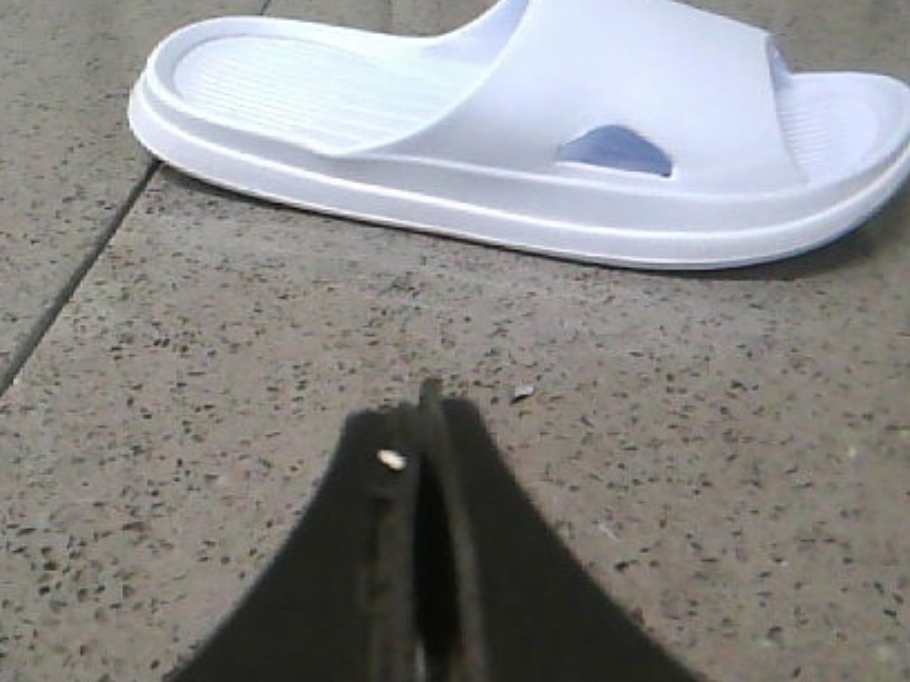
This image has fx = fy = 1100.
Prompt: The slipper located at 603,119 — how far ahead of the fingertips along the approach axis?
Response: Roughly 7.5 in ahead of the tips.

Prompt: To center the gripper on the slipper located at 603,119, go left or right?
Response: The slipper located at 603,119? right.

